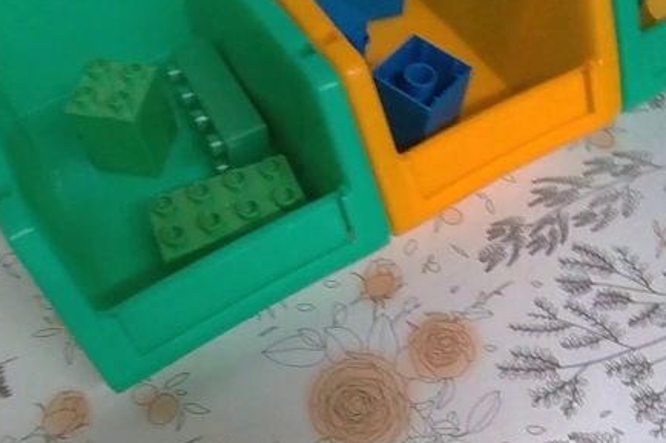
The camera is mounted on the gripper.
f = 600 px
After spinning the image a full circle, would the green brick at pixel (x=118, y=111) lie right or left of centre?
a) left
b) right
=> a
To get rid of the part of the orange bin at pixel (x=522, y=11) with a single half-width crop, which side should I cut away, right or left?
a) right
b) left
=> a
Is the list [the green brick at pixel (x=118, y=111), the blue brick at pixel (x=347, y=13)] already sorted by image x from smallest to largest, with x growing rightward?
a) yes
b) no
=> a
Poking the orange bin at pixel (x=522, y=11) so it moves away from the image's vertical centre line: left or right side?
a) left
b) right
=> a
